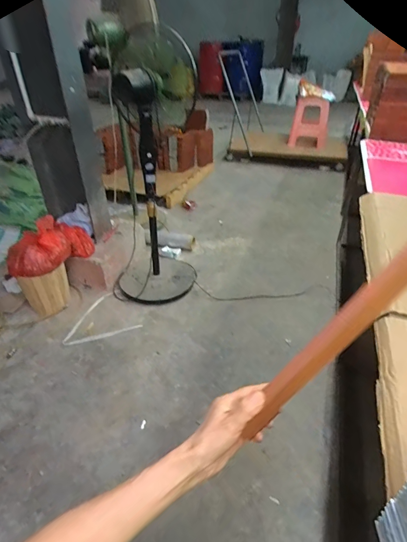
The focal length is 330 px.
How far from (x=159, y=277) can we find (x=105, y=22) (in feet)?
4.647

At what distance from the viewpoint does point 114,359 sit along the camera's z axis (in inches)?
57.07

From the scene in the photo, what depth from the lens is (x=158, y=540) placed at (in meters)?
0.933

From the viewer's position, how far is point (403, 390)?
0.528 meters

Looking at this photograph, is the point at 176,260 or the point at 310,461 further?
the point at 176,260

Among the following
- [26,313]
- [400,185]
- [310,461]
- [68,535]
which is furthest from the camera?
[26,313]

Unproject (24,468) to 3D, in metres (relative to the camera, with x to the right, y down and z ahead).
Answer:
(-0.613, 0.677, 1.147)

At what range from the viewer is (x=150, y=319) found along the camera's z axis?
1654 mm

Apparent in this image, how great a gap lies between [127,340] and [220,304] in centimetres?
50.9

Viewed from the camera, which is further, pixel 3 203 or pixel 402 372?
pixel 3 203

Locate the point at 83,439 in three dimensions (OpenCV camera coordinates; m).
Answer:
(-0.432, 0.608, 1.206)

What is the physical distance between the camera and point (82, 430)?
4.013ft

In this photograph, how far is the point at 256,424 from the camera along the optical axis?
396 mm

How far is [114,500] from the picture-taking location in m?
0.334

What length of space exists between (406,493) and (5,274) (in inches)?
78.42

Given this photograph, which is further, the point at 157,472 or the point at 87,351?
the point at 87,351

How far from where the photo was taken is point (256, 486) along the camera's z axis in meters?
1.018

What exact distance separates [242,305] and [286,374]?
4.446ft

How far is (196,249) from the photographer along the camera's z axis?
222.0 centimetres

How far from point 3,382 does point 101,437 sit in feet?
1.666

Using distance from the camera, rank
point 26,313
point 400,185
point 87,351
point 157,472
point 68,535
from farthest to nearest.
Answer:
point 26,313
point 87,351
point 400,185
point 157,472
point 68,535

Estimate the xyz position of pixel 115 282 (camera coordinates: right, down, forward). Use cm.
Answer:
(-49.3, 6.7, 187.2)

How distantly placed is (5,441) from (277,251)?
166.5 cm
